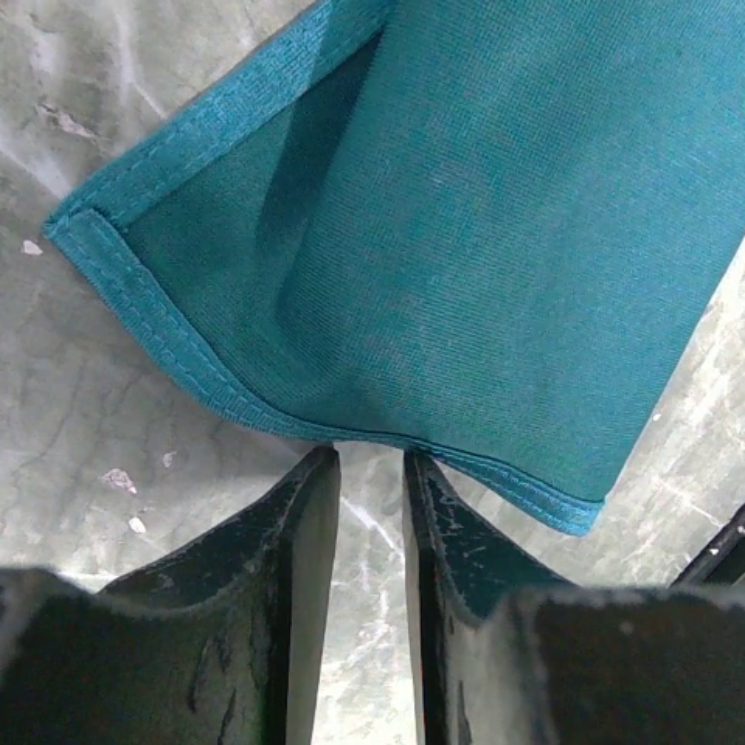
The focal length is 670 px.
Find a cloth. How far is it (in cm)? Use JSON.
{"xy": [407, 247], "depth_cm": 10.6}
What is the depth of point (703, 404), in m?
0.20
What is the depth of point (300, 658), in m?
0.10
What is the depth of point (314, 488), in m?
0.12
